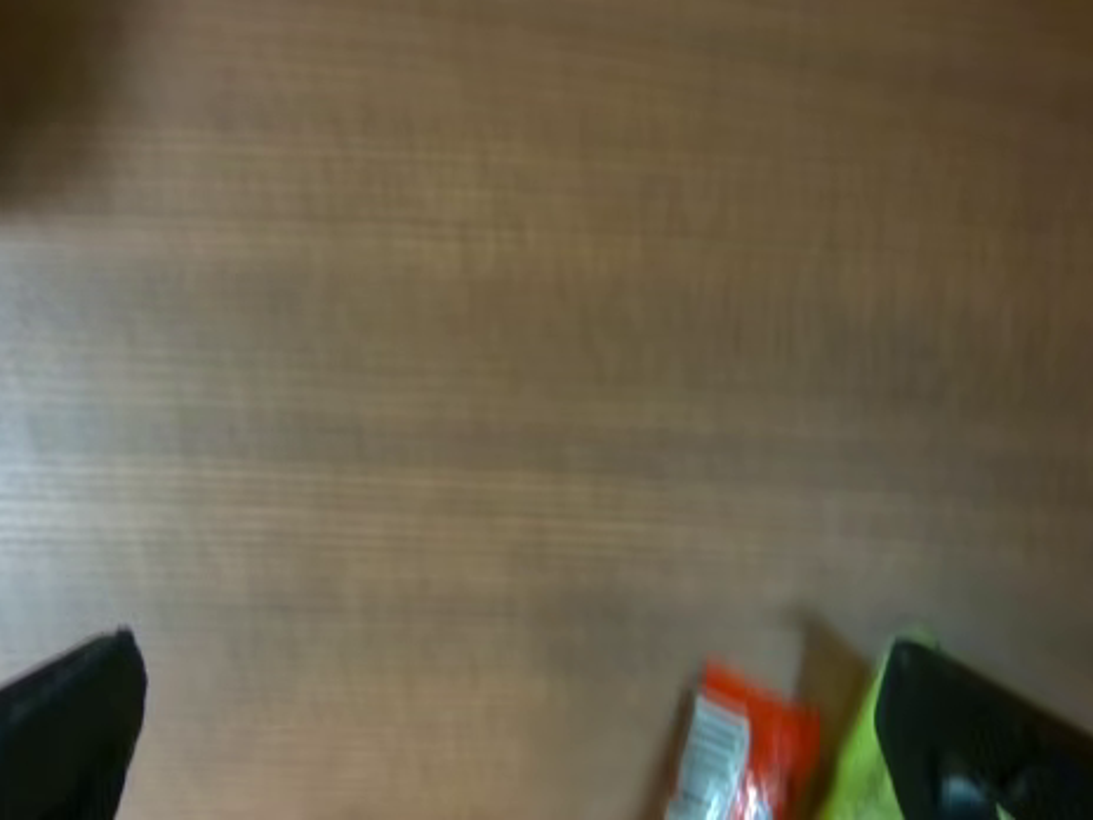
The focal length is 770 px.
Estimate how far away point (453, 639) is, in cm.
19.8
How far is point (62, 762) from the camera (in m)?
0.08
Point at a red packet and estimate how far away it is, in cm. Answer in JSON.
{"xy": [750, 736], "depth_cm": 19.6}
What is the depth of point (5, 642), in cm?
18.8
